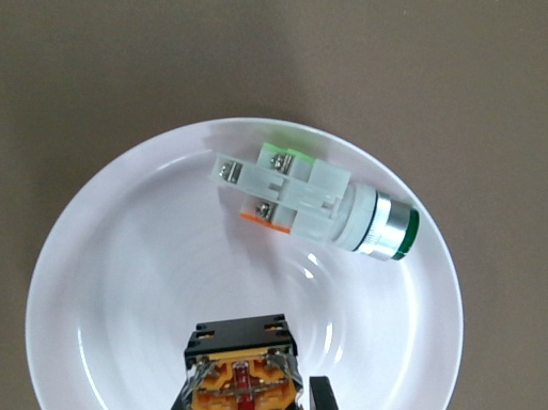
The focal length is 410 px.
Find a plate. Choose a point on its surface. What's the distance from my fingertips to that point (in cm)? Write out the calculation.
Where the fingertips would meet: at (258, 396), depth ≈ 16.4 cm
Plate: at (149, 255), depth ≈ 18.4 cm
Ahead = object depth − fingertip depth = 18.4 − 16.4 = 2.0 cm
Right of the fingertips ≈ -5.0 cm
Down from the fingertips ≈ -5.6 cm
Straight-line distance = √(ahead² + right² + down²) = √(2.0² + (-5.0)² + (-5.6)²) = 7.8 cm
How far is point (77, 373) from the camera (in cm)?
18.4
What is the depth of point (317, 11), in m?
0.178
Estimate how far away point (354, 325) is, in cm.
19.3
